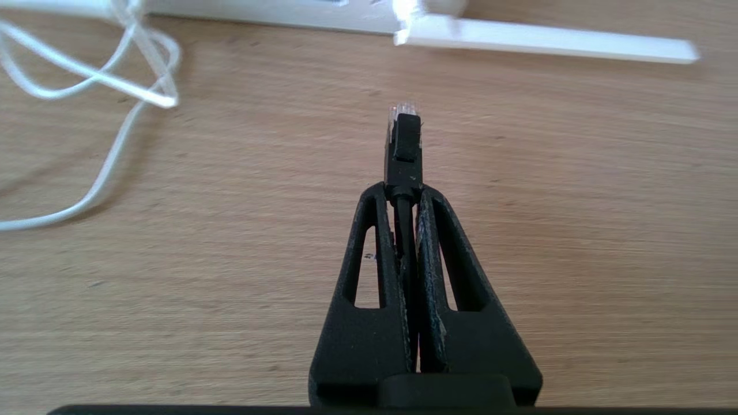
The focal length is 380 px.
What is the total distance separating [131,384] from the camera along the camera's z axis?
0.114 m

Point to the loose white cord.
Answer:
[110,75]

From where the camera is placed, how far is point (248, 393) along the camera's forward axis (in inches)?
4.68

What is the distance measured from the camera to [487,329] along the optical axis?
0.243ft

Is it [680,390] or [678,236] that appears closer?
[680,390]

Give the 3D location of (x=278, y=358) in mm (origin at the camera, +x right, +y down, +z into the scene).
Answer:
(-30, 48, 124)

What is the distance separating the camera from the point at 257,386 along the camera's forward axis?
0.120m

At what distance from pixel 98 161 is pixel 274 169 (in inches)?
2.51

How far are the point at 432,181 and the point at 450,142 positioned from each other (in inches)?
0.95

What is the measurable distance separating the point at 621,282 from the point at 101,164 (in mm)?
216

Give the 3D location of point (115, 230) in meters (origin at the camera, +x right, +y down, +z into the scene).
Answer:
(-0.089, 0.006, 0.130)

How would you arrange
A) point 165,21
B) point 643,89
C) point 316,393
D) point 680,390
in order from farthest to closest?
point 643,89 > point 165,21 > point 680,390 > point 316,393

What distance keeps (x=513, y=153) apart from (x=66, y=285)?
0.604ft

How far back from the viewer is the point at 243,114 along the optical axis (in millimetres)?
158

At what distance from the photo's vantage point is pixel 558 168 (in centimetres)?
18.0

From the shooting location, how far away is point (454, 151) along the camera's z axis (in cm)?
17.2

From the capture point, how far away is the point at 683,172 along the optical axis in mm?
200

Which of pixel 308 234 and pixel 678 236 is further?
pixel 678 236

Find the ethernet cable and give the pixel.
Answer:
(402, 147)
